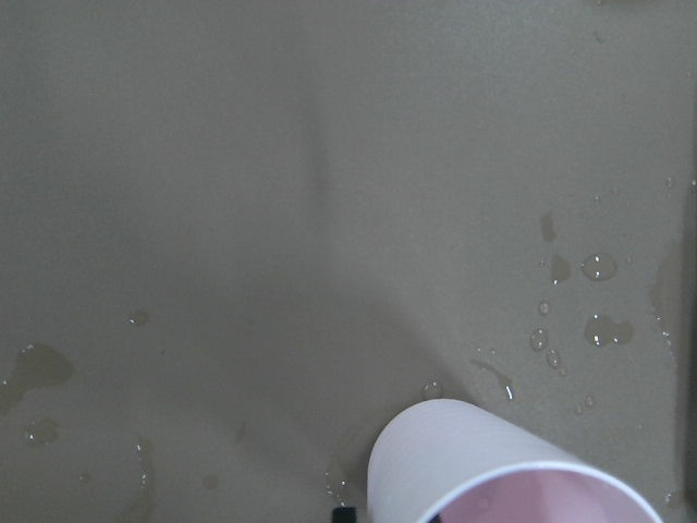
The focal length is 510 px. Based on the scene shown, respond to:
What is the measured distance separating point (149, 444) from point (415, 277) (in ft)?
0.389

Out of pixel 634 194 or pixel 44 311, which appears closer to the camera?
pixel 44 311

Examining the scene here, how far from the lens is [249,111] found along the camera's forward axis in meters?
0.188

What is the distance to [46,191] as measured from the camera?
0.597ft

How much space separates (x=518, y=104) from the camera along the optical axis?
198 millimetres

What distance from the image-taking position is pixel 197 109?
0.186m

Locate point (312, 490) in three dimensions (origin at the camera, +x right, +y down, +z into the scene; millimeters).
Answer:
(-14, 88, 197)

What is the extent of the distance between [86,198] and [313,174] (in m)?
0.083

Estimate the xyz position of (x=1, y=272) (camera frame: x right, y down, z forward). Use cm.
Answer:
(-12.5, 0.3, 18.2)

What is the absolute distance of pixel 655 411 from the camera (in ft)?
0.687

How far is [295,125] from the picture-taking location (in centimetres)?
19.0

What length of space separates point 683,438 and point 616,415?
3.2 cm

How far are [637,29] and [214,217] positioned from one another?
183mm

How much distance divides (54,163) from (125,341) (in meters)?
0.069

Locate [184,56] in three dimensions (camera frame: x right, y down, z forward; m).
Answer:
(-0.060, -0.076, 0.185)

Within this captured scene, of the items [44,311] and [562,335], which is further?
[562,335]

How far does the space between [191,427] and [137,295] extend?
53 mm

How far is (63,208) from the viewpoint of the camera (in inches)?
7.20

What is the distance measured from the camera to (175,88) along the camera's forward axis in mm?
185

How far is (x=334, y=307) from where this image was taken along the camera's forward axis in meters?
0.194
